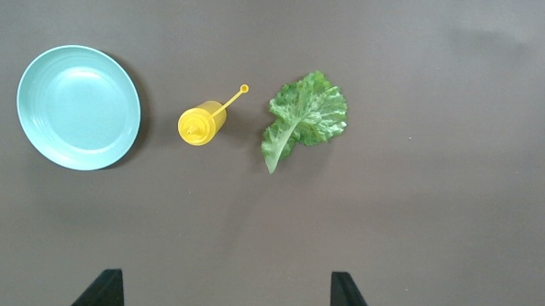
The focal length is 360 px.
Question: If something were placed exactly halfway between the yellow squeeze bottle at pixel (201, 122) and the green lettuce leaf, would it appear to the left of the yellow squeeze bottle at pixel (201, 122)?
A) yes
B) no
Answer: B

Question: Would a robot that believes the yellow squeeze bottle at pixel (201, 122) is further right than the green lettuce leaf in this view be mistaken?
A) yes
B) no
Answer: A

